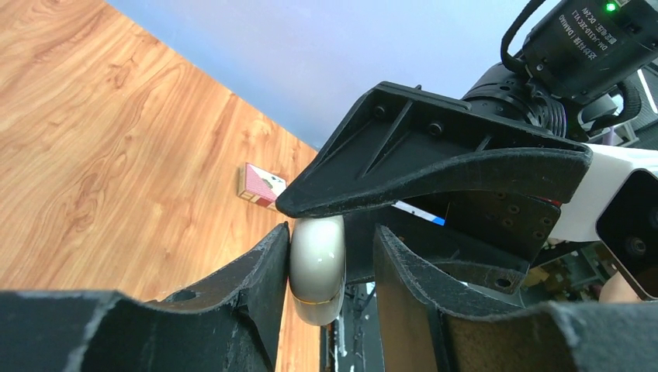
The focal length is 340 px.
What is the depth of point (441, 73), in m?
0.763
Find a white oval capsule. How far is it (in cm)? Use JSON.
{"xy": [318, 232], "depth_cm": 13.3}
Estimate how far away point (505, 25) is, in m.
0.688
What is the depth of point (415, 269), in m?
0.095
